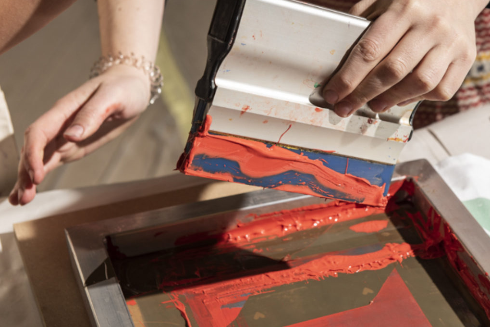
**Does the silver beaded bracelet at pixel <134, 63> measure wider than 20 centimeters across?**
nope

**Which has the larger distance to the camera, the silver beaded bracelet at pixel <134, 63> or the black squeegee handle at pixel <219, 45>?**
the silver beaded bracelet

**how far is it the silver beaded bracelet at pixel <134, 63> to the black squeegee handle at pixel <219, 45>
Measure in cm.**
28 centimeters

